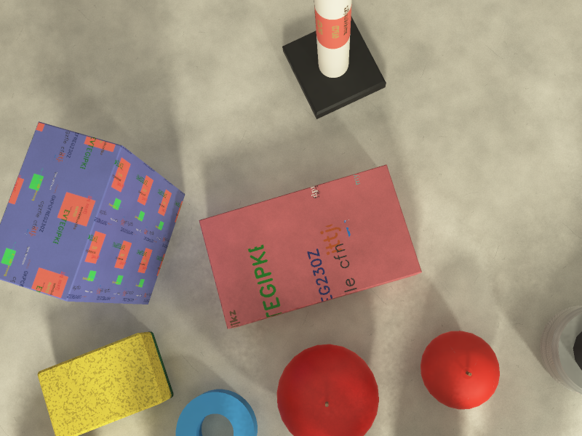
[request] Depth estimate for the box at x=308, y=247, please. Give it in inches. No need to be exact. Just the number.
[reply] 20
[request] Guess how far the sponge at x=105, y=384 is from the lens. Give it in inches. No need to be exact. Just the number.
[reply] 19
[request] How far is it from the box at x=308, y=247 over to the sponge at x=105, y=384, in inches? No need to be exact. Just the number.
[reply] 8
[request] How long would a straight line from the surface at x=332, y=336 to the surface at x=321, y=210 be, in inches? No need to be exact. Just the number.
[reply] 5
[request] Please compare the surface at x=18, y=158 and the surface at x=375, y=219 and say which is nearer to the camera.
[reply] surface at x=375, y=219
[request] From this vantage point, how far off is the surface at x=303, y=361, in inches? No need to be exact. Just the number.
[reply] 18
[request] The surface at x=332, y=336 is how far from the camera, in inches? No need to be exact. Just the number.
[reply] 21
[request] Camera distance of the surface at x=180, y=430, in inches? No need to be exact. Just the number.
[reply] 20
